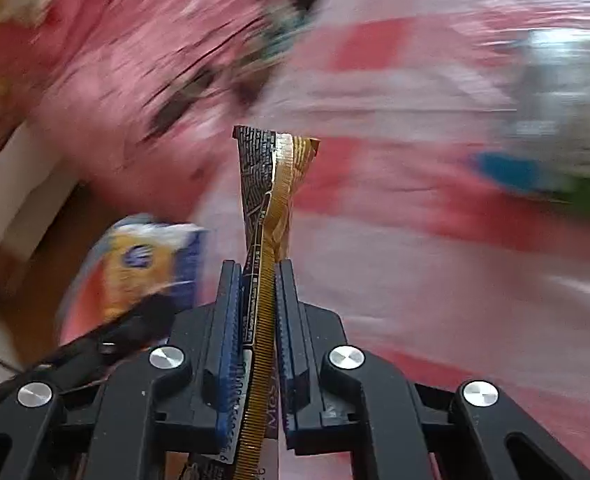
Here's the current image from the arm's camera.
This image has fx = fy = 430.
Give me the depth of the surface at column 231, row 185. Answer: around 29.6 cm
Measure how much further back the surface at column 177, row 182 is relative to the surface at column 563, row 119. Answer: around 39.3 cm
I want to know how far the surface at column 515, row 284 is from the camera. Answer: around 17.0 cm
